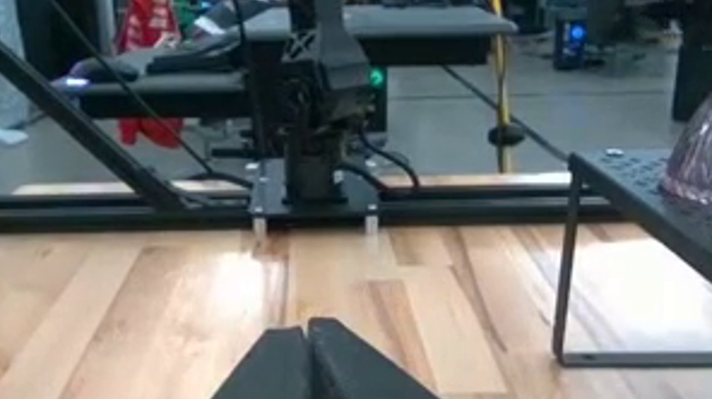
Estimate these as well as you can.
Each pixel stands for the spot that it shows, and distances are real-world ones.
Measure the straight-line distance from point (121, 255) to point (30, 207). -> approx. 6.3 inches
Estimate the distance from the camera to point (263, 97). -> approx. 29.8 inches
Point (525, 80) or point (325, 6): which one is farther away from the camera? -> point (525, 80)
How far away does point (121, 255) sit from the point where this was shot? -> approx. 27.2 inches
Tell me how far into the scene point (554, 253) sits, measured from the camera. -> approx. 27.8 inches
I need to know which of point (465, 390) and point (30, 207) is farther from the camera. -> point (30, 207)
